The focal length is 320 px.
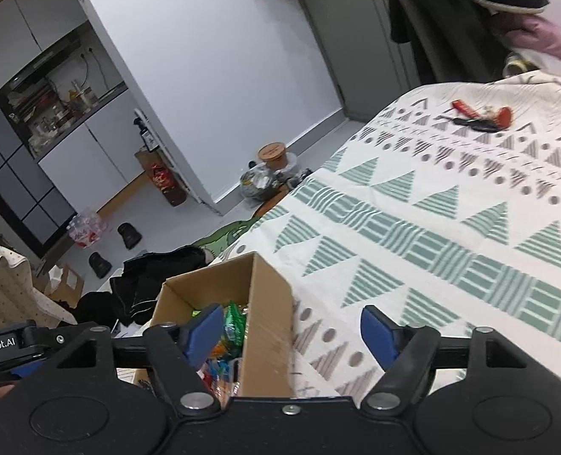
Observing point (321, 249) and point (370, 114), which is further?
point (370, 114)

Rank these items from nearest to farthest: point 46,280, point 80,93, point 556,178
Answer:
point 556,178, point 46,280, point 80,93

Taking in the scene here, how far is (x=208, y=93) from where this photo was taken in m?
1.305

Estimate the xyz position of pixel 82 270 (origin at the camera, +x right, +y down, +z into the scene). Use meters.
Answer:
(-1.347, 0.285, 1.839)

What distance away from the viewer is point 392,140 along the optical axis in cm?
55.9

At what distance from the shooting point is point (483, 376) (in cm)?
5.5

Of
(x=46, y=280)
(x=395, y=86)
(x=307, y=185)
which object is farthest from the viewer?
(x=46, y=280)

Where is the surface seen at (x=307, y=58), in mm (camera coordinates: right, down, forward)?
(138, -894, 1503)

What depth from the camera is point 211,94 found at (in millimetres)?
1315

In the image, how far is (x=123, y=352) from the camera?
0.271 feet

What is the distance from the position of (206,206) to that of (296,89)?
0.783m

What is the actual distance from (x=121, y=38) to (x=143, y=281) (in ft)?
3.176

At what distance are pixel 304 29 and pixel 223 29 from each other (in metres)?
0.451

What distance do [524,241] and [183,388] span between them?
39.3 centimetres

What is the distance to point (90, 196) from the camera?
221.7 centimetres

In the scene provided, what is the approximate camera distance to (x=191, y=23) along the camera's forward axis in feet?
3.711

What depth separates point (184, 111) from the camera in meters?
1.281

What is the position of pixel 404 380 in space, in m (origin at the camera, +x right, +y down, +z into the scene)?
(0.028, 0.035, 0.062)

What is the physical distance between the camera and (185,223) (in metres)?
1.646

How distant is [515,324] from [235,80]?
4.667 feet

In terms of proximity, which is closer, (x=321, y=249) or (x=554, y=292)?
(x=554, y=292)

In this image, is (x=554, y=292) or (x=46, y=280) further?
(x=46, y=280)

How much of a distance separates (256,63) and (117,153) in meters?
1.468
